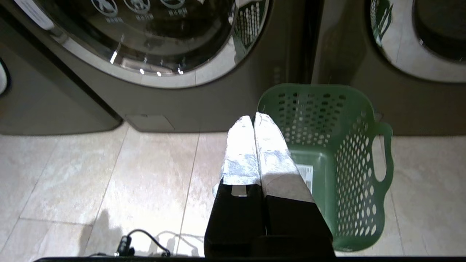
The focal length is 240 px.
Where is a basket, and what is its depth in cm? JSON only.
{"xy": [321, 115], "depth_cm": 69.5}
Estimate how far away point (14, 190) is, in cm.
98.8
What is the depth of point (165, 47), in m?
0.583
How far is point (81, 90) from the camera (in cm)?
81.5
